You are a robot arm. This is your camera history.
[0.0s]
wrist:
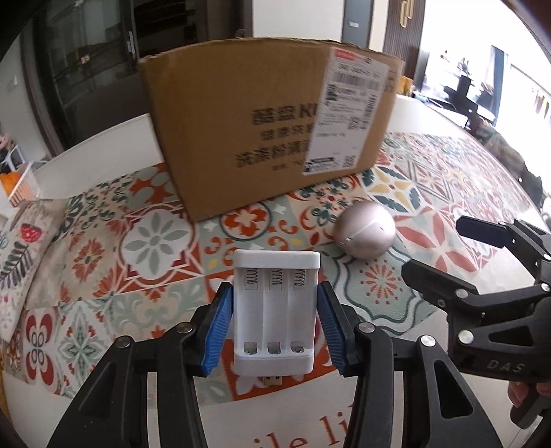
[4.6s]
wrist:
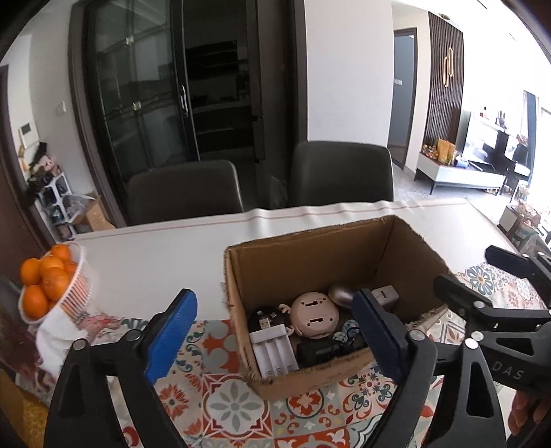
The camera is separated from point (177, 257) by 0.44 metres.
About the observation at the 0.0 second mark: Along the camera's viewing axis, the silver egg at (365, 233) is 0.16 metres out.
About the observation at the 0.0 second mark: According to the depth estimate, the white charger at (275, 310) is 0.11 metres from the camera.
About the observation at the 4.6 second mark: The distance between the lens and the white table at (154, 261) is 0.43 metres.
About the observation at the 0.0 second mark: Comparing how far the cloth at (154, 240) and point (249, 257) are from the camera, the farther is the cloth at (154, 240).
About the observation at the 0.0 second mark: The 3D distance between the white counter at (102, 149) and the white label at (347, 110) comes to 0.47 metres.
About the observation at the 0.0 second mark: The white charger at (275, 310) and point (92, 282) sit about 0.19 metres from each other.
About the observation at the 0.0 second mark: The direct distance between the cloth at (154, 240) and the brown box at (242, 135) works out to 0.13 metres.
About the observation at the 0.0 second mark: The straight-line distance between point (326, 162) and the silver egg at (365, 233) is 0.09 metres.
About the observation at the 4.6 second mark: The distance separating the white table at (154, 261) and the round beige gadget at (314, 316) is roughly 0.36 metres.
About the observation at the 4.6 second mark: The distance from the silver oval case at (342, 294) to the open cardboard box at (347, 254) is 0.06 metres.
